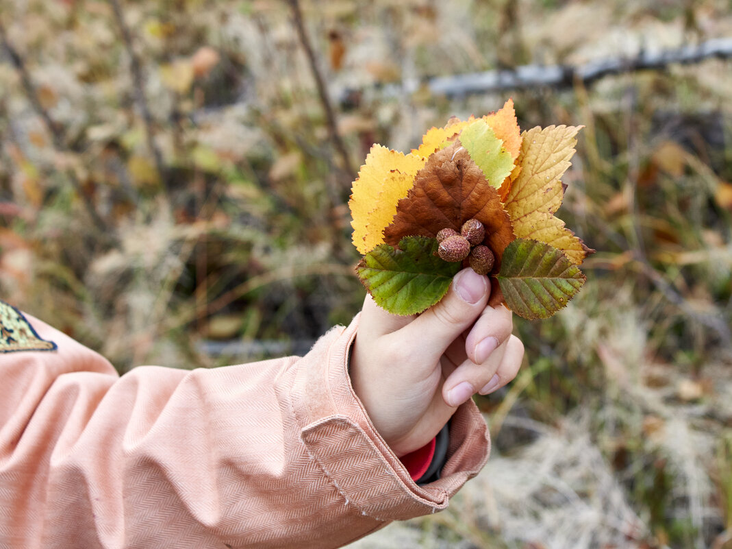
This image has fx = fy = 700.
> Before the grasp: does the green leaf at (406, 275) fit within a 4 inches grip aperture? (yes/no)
Yes.
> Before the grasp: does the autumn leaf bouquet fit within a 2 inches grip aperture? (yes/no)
No.
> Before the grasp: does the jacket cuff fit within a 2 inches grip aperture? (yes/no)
No.
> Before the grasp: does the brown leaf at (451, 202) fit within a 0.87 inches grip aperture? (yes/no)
No.
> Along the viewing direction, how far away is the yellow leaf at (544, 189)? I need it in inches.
13.1
